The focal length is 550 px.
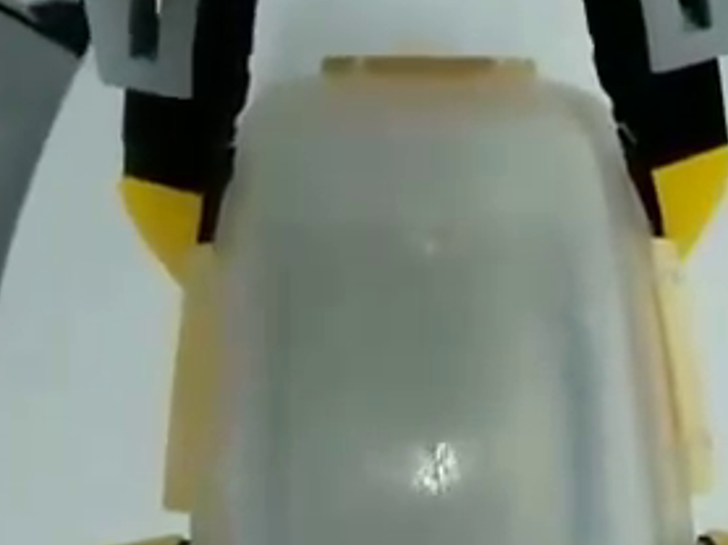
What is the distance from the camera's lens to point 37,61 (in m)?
0.26

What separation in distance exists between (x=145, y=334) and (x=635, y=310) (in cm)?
17.8

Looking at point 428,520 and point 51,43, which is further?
point 51,43

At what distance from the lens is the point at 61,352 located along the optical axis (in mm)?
201

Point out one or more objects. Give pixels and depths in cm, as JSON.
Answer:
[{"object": "container", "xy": [430, 423], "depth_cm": 16.4}]

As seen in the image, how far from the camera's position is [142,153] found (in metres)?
0.12

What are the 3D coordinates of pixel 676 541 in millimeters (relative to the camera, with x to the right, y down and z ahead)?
(94, 84, 136)

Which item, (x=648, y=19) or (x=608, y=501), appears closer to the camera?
(x=648, y=19)

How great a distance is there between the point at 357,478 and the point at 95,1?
14.4 centimetres

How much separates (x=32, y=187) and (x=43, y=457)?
0.13m

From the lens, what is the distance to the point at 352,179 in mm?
194

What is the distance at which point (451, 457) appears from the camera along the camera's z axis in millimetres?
158

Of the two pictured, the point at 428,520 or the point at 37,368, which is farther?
the point at 37,368

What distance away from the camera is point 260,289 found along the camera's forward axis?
0.588 ft

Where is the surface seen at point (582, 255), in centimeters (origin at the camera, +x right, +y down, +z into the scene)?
(7.4, -0.6, 17.9)

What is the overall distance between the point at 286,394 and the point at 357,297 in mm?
39

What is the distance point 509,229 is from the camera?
18.5cm

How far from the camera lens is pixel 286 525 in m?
0.15
